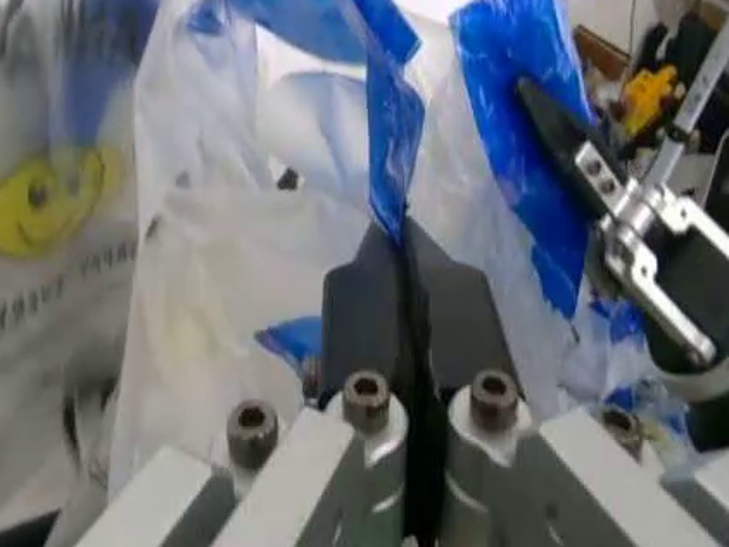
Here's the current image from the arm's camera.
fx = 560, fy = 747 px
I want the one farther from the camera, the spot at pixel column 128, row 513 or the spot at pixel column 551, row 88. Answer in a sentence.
The spot at pixel column 551, row 88 sits farther back.

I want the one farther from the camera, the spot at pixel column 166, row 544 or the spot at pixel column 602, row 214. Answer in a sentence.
The spot at pixel column 602, row 214 sits farther back.

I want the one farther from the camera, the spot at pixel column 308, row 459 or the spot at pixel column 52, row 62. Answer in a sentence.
The spot at pixel column 52, row 62 sits farther back.

